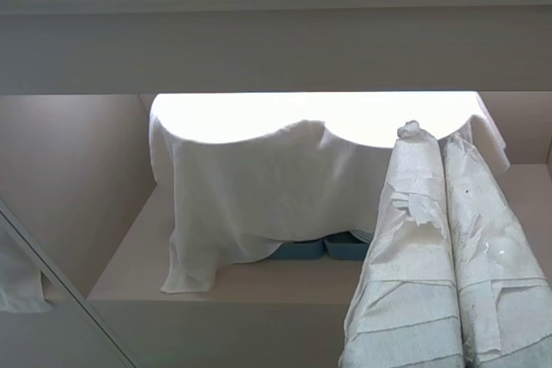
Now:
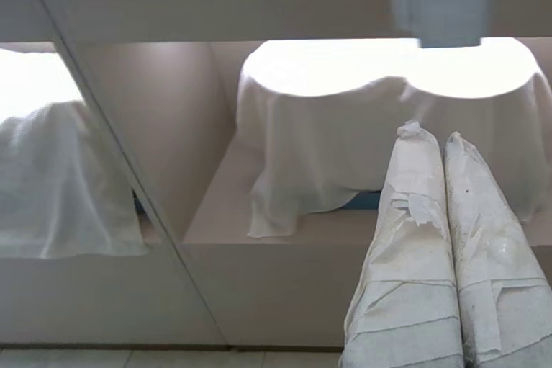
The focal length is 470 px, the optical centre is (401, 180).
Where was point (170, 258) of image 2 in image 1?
[77, 313]
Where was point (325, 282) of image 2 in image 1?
[251, 338]
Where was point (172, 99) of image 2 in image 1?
[72, 142]
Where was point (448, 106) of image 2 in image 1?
[367, 156]
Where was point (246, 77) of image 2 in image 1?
[154, 122]
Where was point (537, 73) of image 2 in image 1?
[475, 115]
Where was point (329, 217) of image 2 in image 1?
[253, 269]
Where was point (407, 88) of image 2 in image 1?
[326, 135]
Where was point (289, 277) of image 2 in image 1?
[211, 333]
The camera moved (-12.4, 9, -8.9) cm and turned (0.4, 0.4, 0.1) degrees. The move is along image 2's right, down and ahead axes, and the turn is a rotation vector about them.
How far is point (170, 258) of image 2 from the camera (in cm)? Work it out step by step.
In image 1: (77, 313)
Lens distortion: small
Corrected for the turn = (77, 313) rotated by (-0.4, -0.4, -0.1) degrees = (72, 318)
Shift in x = 72 − 170 = -98 px
Pixels from centre = 72 − 401 = -329 px
Depth = (focal length × move right − pixels from centre × move ahead) ÷ shift = (470 × (-12.4) − (-329) × (-8.9)) ÷ (-98) = (-5828 − 2928.1) ÷ (-98) = -8756.1 ÷ (-98) = 89.3 cm
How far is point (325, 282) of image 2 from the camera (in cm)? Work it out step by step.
In image 1: (251, 338)
Lens distortion: small
Corrected for the turn = (251, 338) rotated by (-0.4, -0.4, -0.1) degrees = (247, 342)
Shift in x = 247 − 325 = -78 px
Pixels from centre = 247 − 401 = -154 px
Depth = (focal length × move right − pixels from centre × move ahead) ÷ shift = (470 × (-12.4) − (-154) × (-8.9)) ÷ (-78) = (-5828 − 1370.6) ÷ (-78) = -7198.6 ÷ (-78) = 92.3 cm
